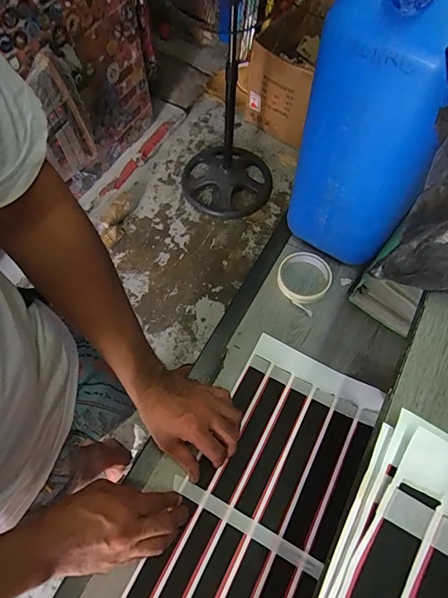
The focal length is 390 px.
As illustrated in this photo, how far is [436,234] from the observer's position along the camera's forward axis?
0.278 m

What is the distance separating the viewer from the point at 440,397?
292mm

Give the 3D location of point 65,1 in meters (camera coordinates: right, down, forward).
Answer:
(-0.511, -0.959, 1.254)

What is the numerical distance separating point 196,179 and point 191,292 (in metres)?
0.628

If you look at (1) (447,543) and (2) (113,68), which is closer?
(1) (447,543)

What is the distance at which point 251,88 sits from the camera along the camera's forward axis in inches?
76.56

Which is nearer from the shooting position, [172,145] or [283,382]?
[283,382]

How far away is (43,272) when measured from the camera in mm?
396

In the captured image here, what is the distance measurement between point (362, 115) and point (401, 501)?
15.79 inches

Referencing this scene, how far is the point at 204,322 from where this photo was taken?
1.513m

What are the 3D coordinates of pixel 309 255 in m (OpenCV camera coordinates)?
(0.151, -0.077, 0.686)

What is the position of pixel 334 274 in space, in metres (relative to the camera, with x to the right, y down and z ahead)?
(0.192, -0.043, 0.672)

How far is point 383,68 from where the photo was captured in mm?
400

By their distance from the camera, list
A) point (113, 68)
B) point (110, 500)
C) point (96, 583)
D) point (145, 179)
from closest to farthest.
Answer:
point (110, 500)
point (96, 583)
point (113, 68)
point (145, 179)

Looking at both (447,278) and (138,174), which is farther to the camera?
(138,174)

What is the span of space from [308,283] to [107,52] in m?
1.415

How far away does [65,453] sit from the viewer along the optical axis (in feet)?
1.766

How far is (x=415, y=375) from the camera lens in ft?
0.978

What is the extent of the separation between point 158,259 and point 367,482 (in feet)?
4.847

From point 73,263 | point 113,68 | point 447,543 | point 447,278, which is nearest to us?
point 447,543

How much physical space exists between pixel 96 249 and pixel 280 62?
1699 millimetres

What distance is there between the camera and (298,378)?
1.943 feet

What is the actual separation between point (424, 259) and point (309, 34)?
2.028 m
